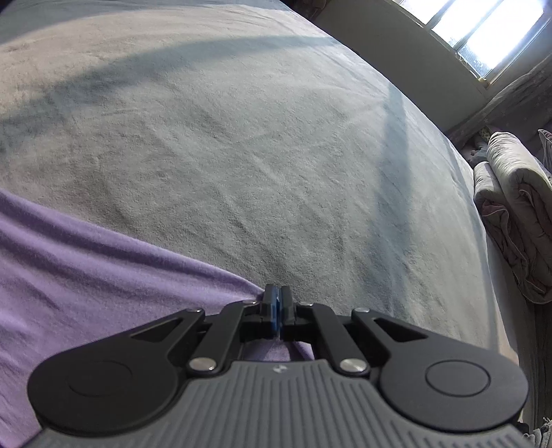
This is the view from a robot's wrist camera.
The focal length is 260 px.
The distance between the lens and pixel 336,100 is 407 mm.
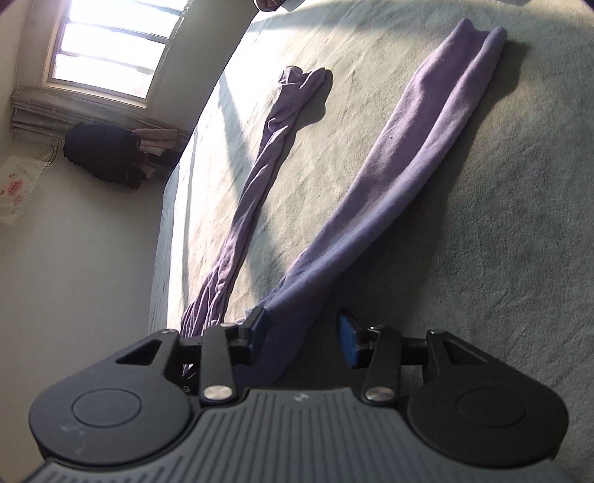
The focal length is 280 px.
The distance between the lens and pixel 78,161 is 2001 mm.
